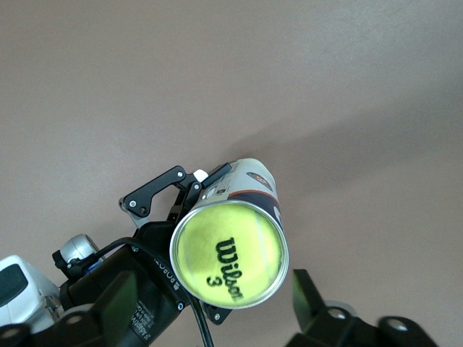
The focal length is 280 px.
the white tube can located at (255, 181) how wide
Give it in centimetres. A rough figure will do.
7 cm.
Report the depth value at the white tube can located at (255, 181). Give it in centimetres. A rough figure will do.
21 cm.
How far would I have to move to get from the white tube can located at (255, 181) to the yellow tennis ball located at (230, 253) in a straight line? Give it in centimetres. A rough figure will do.
6 cm.
